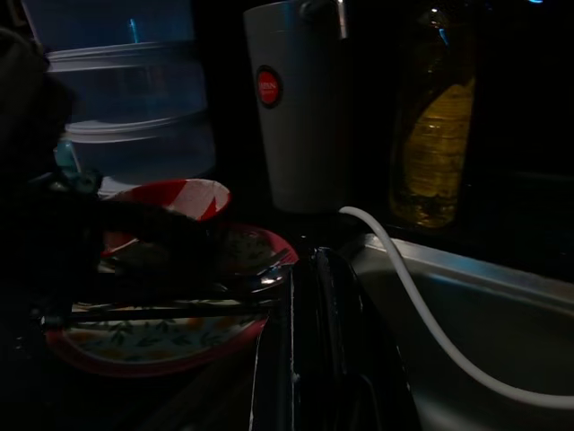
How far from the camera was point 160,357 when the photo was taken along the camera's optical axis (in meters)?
0.25

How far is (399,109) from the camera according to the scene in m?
0.41

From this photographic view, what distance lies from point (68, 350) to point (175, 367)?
8.3 centimetres

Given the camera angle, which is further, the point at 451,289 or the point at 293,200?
the point at 293,200

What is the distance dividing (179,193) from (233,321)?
179 mm

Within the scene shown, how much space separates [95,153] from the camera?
0.55m

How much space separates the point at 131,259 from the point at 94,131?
1.022 ft

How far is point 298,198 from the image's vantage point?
45.3 centimetres

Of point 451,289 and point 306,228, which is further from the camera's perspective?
point 306,228

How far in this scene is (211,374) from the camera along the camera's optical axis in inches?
10.82

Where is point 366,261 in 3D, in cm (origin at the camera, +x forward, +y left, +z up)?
(41.7, -9.0, -6.2)

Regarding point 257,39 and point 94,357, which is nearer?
point 94,357

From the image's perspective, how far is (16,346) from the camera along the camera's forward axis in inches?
11.11

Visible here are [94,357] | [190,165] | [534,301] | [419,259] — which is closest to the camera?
[94,357]

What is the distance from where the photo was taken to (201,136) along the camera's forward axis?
1.935ft

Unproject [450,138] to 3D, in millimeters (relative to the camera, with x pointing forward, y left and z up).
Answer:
(385, -173, 73)

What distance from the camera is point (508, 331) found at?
0.35 m

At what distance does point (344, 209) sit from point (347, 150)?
0.07 meters

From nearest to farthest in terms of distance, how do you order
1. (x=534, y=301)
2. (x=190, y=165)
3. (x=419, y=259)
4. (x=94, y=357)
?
1. (x=94, y=357)
2. (x=534, y=301)
3. (x=419, y=259)
4. (x=190, y=165)

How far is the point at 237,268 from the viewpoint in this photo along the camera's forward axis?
1.171 feet

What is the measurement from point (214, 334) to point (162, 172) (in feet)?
1.18

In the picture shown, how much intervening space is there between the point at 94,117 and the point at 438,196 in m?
0.49

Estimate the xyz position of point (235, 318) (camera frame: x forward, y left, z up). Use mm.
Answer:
(289, 42, -88)
